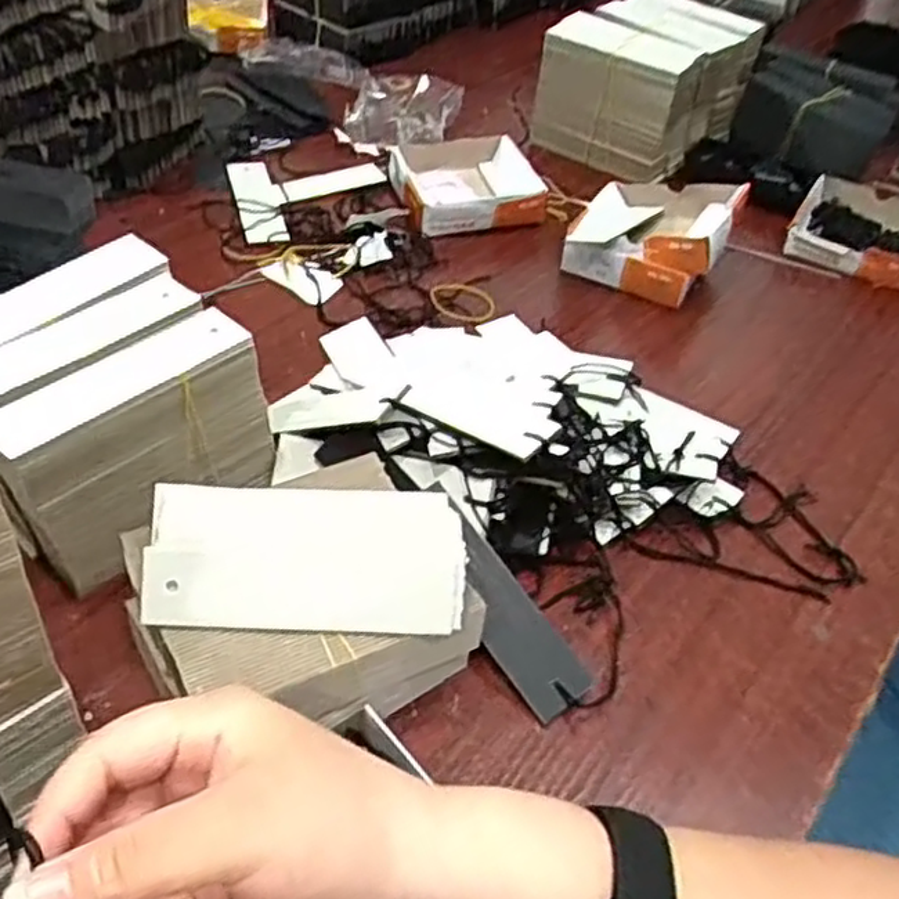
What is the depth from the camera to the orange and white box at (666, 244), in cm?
72.5
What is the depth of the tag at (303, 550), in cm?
38.0
